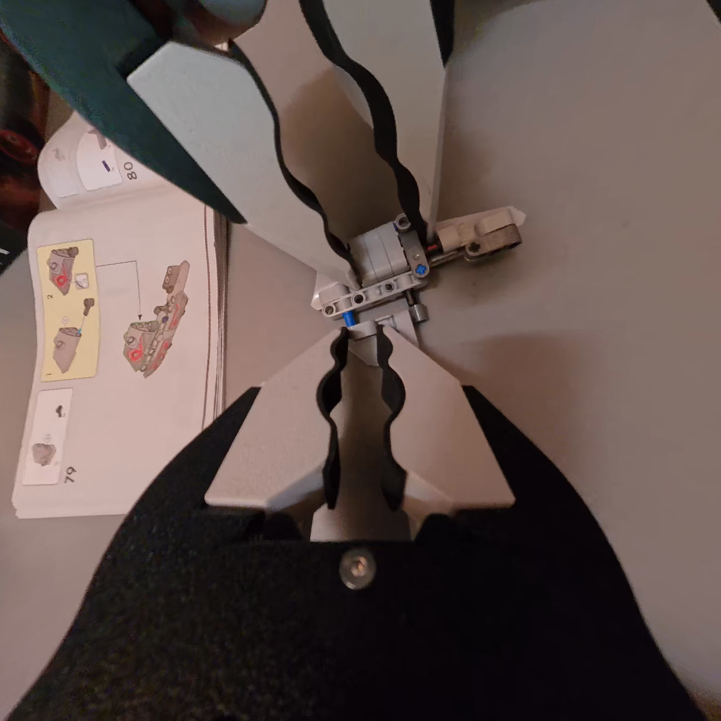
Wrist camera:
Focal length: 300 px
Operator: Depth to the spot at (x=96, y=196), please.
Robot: ~20.3 centimeters
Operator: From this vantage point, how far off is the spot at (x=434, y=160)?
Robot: ~10.7 centimeters
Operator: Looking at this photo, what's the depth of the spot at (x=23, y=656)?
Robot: ~15.4 centimeters
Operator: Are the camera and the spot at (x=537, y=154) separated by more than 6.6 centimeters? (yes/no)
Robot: Yes
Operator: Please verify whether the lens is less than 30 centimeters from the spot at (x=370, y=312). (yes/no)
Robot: Yes
